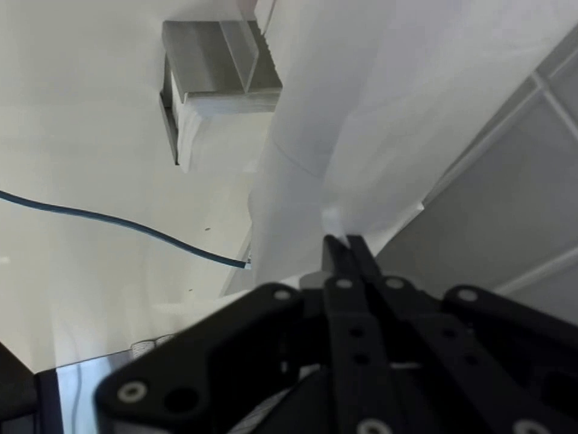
Input: How far is the point at (371, 412) from where the picture was taken?
Output: 7.2 centimetres
Input: Where in the image do you see the grey napkin holder, and how far from the camera (in centimetres)?
Output: (203, 60), 51.8 centimetres
Input: The point at (266, 305) — depth?
Output: 11.2 centimetres
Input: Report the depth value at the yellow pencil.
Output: This image doesn't seem to have a yellow pencil in it.
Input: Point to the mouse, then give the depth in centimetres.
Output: I don't see the mouse anywhere in the frame.
